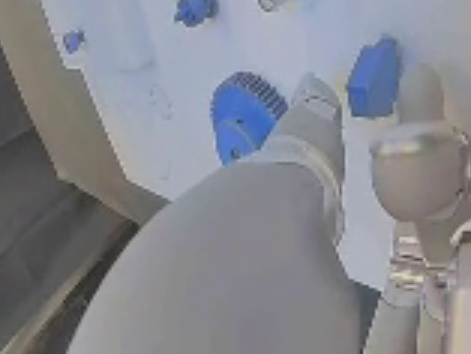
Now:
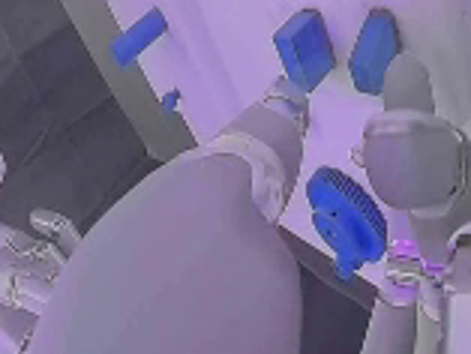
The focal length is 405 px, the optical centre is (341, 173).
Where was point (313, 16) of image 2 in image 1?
out of view
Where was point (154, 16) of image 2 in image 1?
out of view
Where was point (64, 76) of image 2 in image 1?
out of view
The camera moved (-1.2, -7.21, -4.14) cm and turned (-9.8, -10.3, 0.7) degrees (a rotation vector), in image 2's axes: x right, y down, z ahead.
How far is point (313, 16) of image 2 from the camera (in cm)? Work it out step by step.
Match in image 1: out of view, so can't triangulate
Depth ≈ 15.0 cm
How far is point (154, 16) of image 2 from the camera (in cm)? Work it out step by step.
Match in image 1: out of view, so can't triangulate
Depth ≈ 24.1 cm
